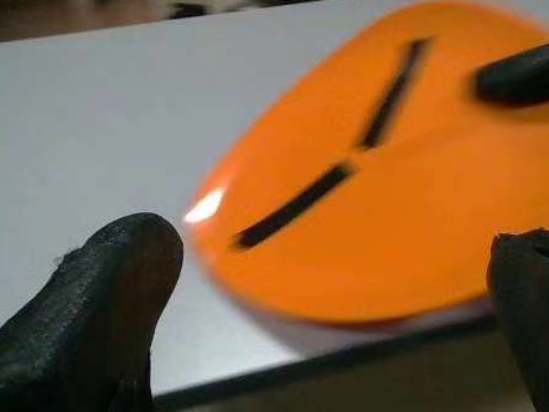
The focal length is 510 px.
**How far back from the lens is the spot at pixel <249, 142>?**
The camera is separated from the spot at pixel <249, 142> by 14.1in.

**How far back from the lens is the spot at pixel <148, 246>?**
The camera is separated from the spot at pixel <148, 246> by 3.4in.

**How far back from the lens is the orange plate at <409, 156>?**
The camera is separated from the orange plate at <409, 156> by 10.9in.

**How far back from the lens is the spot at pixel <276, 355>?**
The camera is separated from the spot at pixel <276, 355> by 9.3in.

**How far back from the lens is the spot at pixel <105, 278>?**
The camera is separated from the spot at pixel <105, 278> by 2.8in.

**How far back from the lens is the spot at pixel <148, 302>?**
The camera is separated from the spot at pixel <148, 302> by 3.3in.

